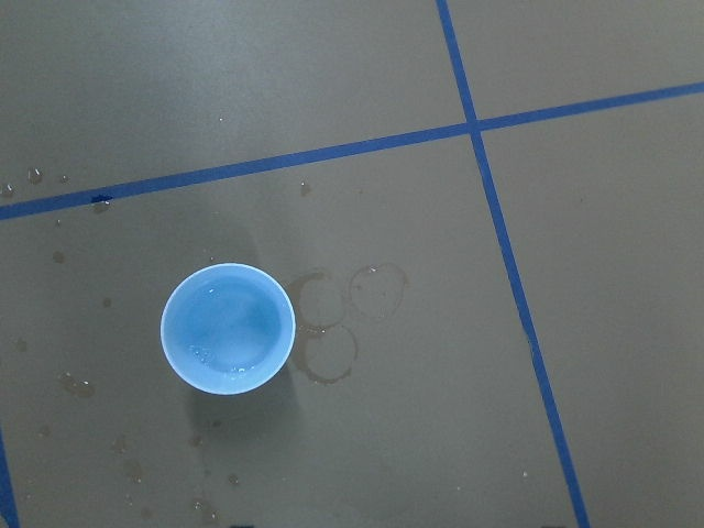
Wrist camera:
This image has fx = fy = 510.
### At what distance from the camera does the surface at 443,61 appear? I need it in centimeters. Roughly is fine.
45 cm

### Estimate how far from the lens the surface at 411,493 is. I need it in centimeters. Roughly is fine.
38 cm

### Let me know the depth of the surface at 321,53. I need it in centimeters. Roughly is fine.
43 cm

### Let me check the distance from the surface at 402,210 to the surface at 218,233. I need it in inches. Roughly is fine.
6 in

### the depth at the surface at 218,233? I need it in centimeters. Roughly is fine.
39 cm

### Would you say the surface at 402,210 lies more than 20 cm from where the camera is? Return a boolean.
True

